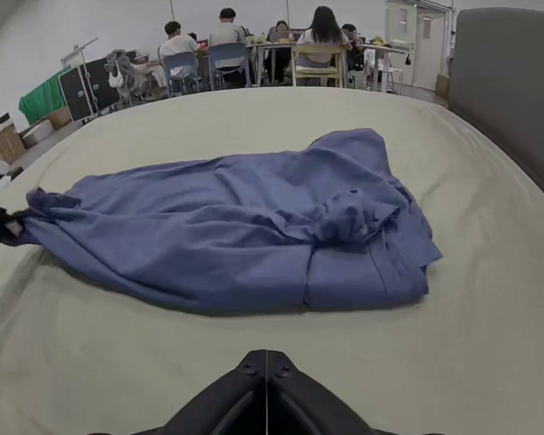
Of pixel 101,322 and pixel 284,211, the one sitting further away is pixel 284,211.
In the depth comparison of pixel 232,189 and pixel 416,303, the closer one is pixel 416,303.
From the look of it, pixel 229,302 is 0.22 meters from the camera.
In this image, the depth of pixel 389,271 is roughly 0.22 meters.
In camera coordinates, pixel 232,60 has a depth of 2.61 meters.
Pixel 232,189 lies at a distance from pixel 284,211 of about 0.11 meters.
Straight-line distance, pixel 232,60 to pixel 416,303: 3.18 meters.
